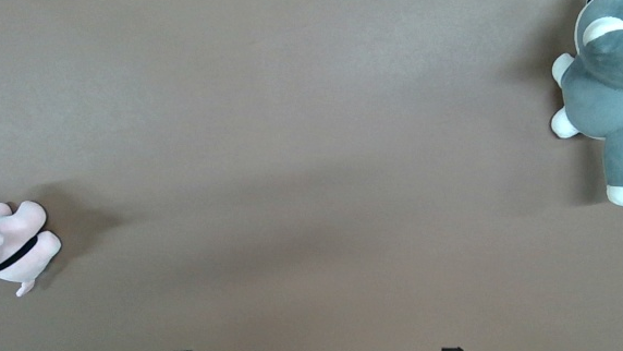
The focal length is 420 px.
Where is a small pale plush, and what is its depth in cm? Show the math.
Pixel: (24, 250)
Endpoints: (27, 202), (27, 291)
Apparent size = 291 - 202 = 89 px
True size ≈ 14.2 cm
Depth = focal length × true size / apparent size = 420 × 14.2 / 89 = 67.0 cm
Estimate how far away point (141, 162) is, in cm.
62.4
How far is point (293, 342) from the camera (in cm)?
68.3
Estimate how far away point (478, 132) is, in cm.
59.3
